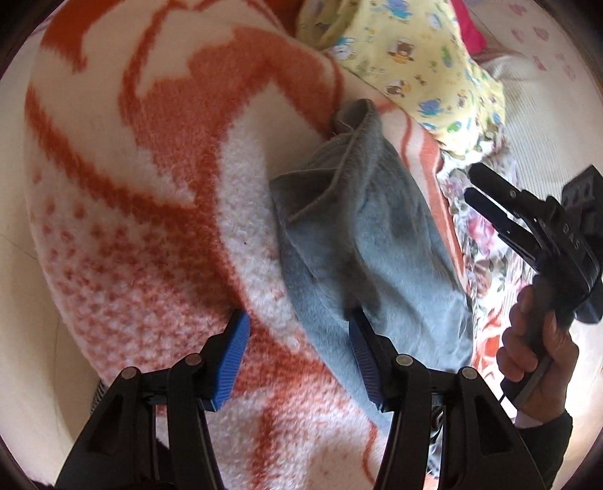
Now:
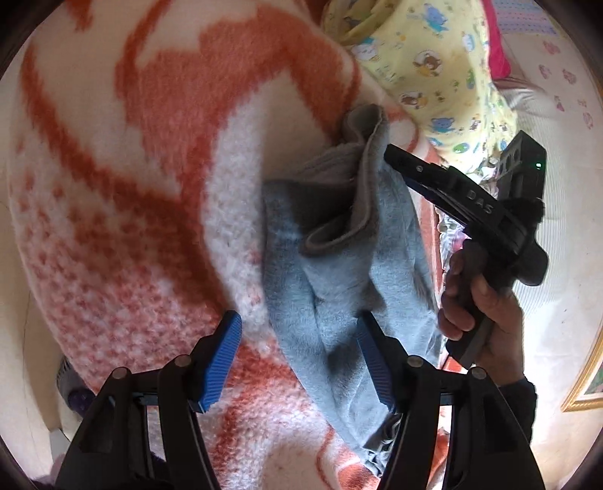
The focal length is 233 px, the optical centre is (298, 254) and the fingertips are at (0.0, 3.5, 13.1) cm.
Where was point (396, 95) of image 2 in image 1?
[380, 88]
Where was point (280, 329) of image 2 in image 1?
[306, 320]
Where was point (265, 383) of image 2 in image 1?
[299, 380]
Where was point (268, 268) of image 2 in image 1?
[286, 261]
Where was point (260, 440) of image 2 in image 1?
[301, 443]
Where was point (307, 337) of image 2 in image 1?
[335, 326]
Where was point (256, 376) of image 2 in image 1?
[289, 373]
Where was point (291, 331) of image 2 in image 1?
[317, 321]
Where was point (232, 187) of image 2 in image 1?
[241, 190]
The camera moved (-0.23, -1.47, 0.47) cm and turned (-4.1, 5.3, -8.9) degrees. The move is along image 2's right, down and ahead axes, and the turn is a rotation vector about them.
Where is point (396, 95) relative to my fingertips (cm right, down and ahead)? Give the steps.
Same point in image 1: (380, 88)
Lens distortion: large, but it mostly cancels out here
Corrected for the turn = (380, 88) rotated by (4.1, -5.3, 8.9) degrees = (386, 81)
Disparity in y = 81 − 95 = -14 px
Pixels from centre = 81 − 254 = -173 px
Depth = (focal length × move down − pixels from centre × move ahead) / disparity = (233 × (-1.47) − (-173) × 0.47) / (-14) = (-342.51 − (-81.31)) / (-14) = -261.2 / (-14) = 18.7 cm
Right of the camera ≈ 10.3 cm
Down from the camera ≈ -16.8 cm
Offset = (right, down, depth) − fingertips = (10.3, -16.8, 18.7) − (0.0, 3.5, 13.1) = (10.3, -20.3, 5.6) cm
Between the fingers? no
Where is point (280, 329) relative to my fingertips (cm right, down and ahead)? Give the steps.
Same point in image 1: (306, 320)
Lens distortion: small
Corrected for the turn = (306, 320) rotated by (4.1, -5.3, 8.9) degrees = (276, 301)
Disparity in y = 301 − 329 = -28 px
Pixels from centre = 301 − 254 = 47 px
Depth = (focal length × move down − pixels from centre × move ahead) / disparity = (233 × (-1.47) − 47 × 0.47) / (-28) = (-342.51 − 22.09) / (-28) = -364.6 / (-28) = 13.0 cm
Right of the camera = (x − centre x) × depth / focal length = (280 − 298) × 13.0 / 233 = -1.0 cm
Down from the camera = (y − centre y) × depth / focal length = (329 − 254) × 13.0 / 233 = 4.2 cm
Offset = (right, down, depth) − fingertips = (-1.0, 4.2, 13.0) − (0.0, 3.5, 13.1) = (-1.0, 0.7, -0.1) cm
Between the fingers? yes
